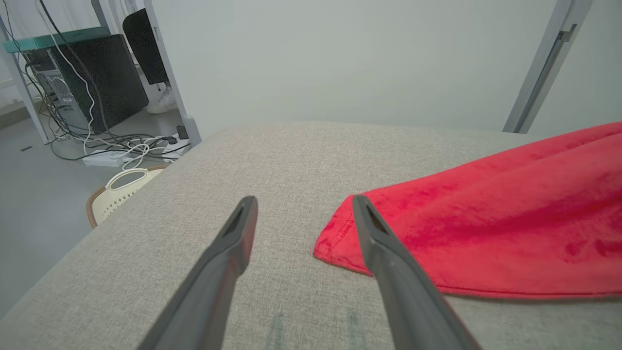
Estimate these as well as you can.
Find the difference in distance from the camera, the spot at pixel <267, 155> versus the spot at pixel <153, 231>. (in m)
0.096 m

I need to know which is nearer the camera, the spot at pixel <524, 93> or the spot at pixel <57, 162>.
The spot at pixel <524, 93>

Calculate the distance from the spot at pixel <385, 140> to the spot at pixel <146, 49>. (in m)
1.451 m

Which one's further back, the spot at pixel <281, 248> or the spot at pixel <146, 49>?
The spot at pixel <146, 49>

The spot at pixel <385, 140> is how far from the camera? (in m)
0.342 m

